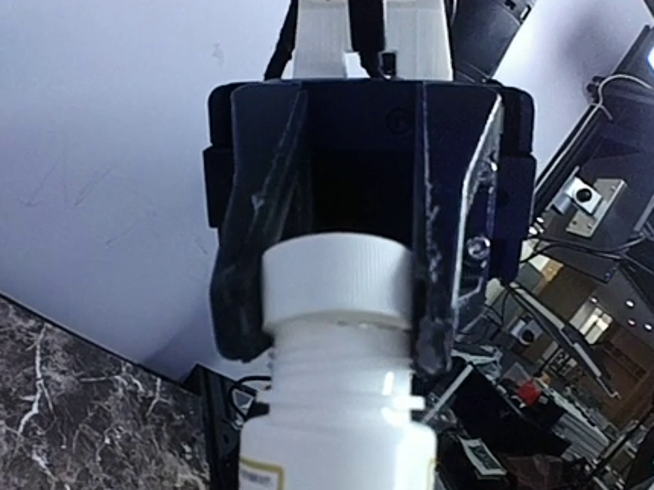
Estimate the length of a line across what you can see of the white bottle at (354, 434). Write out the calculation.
Real size ≈ 3.2 cm
Edge pixels: (242, 434), (432, 434)
Apparent size = 432 - 242 = 190 px
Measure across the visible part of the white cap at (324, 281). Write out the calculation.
Real size ≈ 2.4 cm
Edge pixels: (263, 283), (410, 279)
Apparent size = √((410 - 263)² + (283 - 279)²) = 147 px
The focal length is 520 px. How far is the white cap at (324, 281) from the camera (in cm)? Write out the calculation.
Depth = focal length × real size / apparent size = 520 × 2.4 / 147 = 8.5 cm
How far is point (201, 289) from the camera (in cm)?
72.2
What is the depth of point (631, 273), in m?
5.307
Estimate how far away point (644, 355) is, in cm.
492.3
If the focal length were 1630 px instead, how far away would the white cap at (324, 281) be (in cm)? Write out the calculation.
Depth = focal length × real size / apparent size = 1630 × 2.4 / 147 = 26.6 cm
